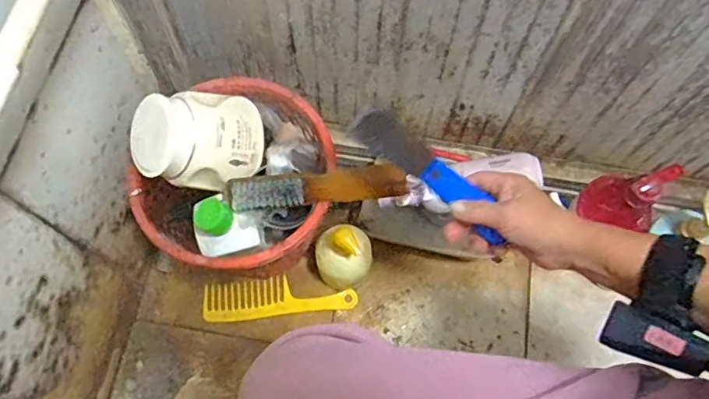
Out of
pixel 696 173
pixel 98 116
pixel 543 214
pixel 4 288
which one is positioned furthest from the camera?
pixel 696 173

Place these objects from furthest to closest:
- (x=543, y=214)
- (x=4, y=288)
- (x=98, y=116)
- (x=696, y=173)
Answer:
(x=696, y=173)
(x=98, y=116)
(x=4, y=288)
(x=543, y=214)

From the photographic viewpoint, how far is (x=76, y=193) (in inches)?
24.63

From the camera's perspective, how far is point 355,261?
0.76 m

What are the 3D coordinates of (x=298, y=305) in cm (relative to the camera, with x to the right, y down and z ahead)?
(-8.8, 16.9, 84.1)

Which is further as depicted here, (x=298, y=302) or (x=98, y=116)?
(x=298, y=302)

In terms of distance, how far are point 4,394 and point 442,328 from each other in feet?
1.89

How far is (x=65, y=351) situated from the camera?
648 mm

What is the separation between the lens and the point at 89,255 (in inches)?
26.63

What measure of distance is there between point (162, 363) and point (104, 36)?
1.574ft

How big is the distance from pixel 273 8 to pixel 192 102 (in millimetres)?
154

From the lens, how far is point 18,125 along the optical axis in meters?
0.51

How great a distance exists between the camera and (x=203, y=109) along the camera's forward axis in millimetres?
618

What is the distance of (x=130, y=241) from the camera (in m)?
0.77

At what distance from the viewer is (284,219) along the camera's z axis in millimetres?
673

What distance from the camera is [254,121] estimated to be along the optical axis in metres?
0.67

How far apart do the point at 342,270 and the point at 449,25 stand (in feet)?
1.18

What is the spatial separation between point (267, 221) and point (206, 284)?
248 millimetres

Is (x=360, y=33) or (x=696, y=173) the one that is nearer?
(x=360, y=33)

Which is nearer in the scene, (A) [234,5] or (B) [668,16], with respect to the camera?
(B) [668,16]

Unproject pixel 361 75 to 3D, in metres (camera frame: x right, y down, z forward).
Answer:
(0.009, -0.174, 0.741)

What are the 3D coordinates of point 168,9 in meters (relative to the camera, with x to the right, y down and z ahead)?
(-0.237, -0.242, 0.677)

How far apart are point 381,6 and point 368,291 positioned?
0.45 m
